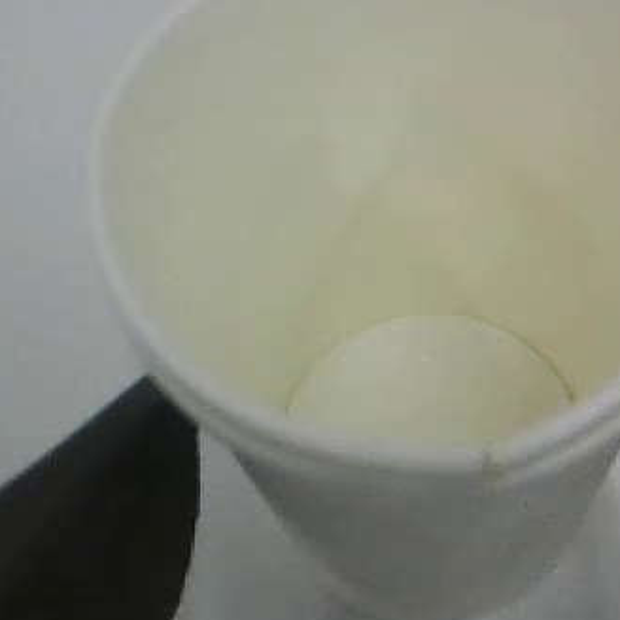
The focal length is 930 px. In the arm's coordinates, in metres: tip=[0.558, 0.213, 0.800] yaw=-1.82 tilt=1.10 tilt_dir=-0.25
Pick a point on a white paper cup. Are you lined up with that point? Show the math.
White paper cup: pixel (420, 341)
Going straight down, the gripper lands at: (451, 587)
Offset right in the image ≈ -0.007 m
Offset up in the image ≈ 0.043 m
Image right, in the arm's axes = (cos(yaw), sin(yaw)) = (cos(-1.82), sin(-1.82)) = (-0.247, -0.969)
Image up, in the arm's axes = (-sin(yaw), cos(yaw)) = (0.969, -0.247)
Move = offset right × image right + offset up × image up = -0.007 × (-0.247, -0.969) + 0.043 × (0.969, -0.247) = (0.043, -0.004) m
New position = tip + move = (0.558, 0.213) + (0.043, -0.004) = (0.601, 0.209) m
Length of the move = √(0.043² + (-0.004)²) = 0.043 m
Lined up (within 0.02 m)? 0.043 ≥ 0.02, so no
